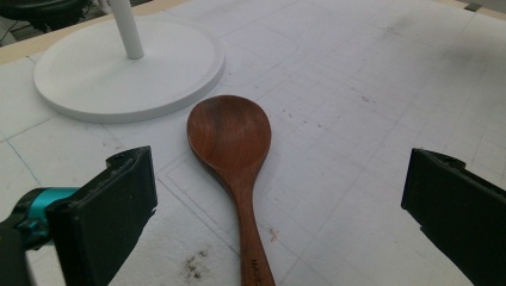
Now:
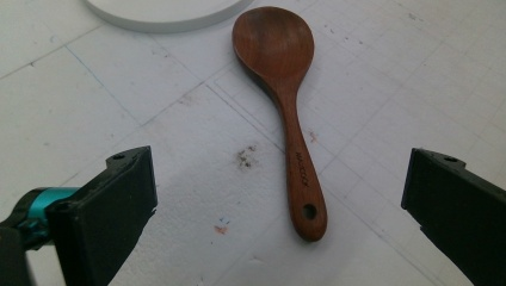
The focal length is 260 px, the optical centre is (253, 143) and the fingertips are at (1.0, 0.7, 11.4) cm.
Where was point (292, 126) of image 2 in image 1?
[247, 226]
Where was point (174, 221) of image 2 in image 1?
out of view
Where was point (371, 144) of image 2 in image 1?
[338, 239]
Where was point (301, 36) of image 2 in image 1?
[258, 123]
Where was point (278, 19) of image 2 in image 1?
[235, 107]
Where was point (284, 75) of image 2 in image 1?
[240, 166]
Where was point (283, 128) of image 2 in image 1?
[238, 227]
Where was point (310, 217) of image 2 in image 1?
out of view
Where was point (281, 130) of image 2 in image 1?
[236, 229]
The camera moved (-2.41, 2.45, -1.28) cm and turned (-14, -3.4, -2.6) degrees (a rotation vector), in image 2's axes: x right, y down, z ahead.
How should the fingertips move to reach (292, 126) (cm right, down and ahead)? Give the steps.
In image 1: (247, 226)
Lens distortion: small
Corrected for the turn = (247, 226) rotated by (14, 3.4, 2.6) degrees = (260, 160)
Parallax in y = 160 − 126 = 34 px
Pixels from centre = 160 − 143 = 17 px
Depth = (focal length × move down − pixels from centre × move ahead) ÷ parallax = (260 × 2.45 − 17 × (-1.28)) ÷ 34 = (637 − (-21.76)) ÷ 34 = 658.76 ÷ 34 = 19.4 cm
Right of the camera = (x − centre x) × depth ÷ focal length = (292 − 253) × 19.4 ÷ 260 = 2.9 cm
Down from the camera = (y − centre y) × depth ÷ focal length = (126 − 143) × 19.4 ÷ 260 = -1.3 cm
Offset = (right, down, depth) − fingertips = (2.9, -1.3, 19.4) − (1.0, 0.7, 11.4) = (1.9, -2.0, 8.0) cm
Between the fingers? no
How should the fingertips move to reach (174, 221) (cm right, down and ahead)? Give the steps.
In image 1: out of view, so can't triangulate
Depth ≈ 17.4 cm
Right of the camera = (x − centre x) × depth ÷ focal length = (174 − 253) × 17.4 ÷ 260 = -5.3 cm
Down from the camera = (y − centre y) × depth ÷ focal length = (221 − 143) × 17.4 ÷ 260 = 5.2 cm
Offset = (right, down, depth) − fingertips = (-5.3, 5.2, 17.4) − (1.0, 0.7, 11.4) = (-6.3, 4.5, 6.0) cm
Between the fingers? no
